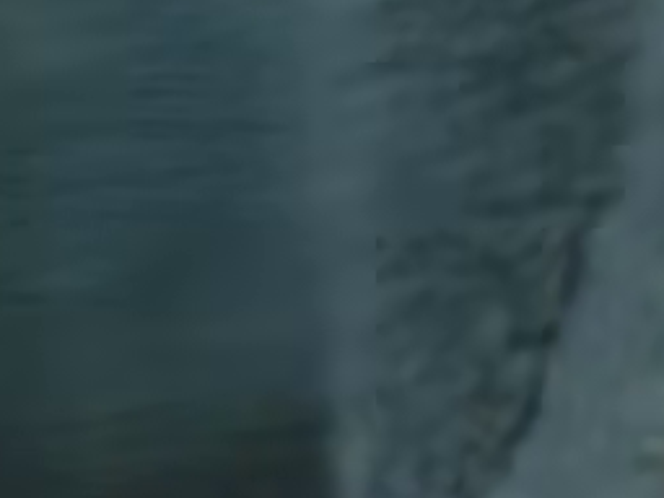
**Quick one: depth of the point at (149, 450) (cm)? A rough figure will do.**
14

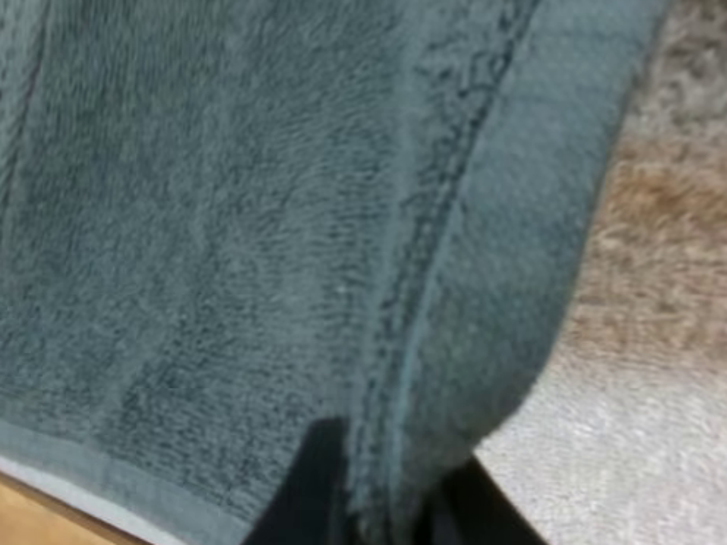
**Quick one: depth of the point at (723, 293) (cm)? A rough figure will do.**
18

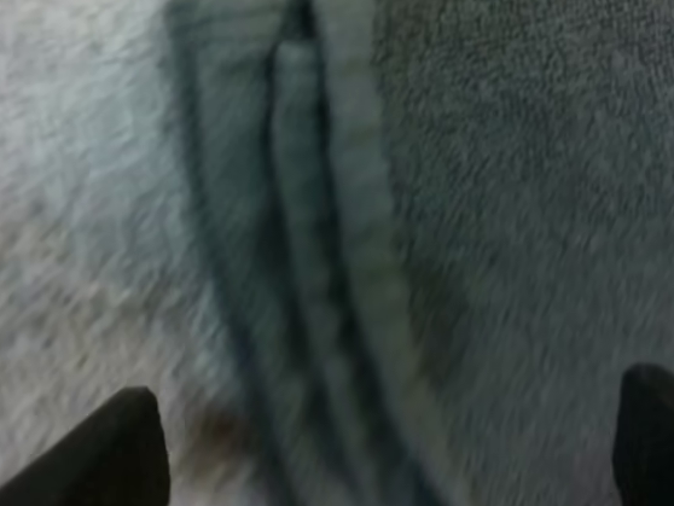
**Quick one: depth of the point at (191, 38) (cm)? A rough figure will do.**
11

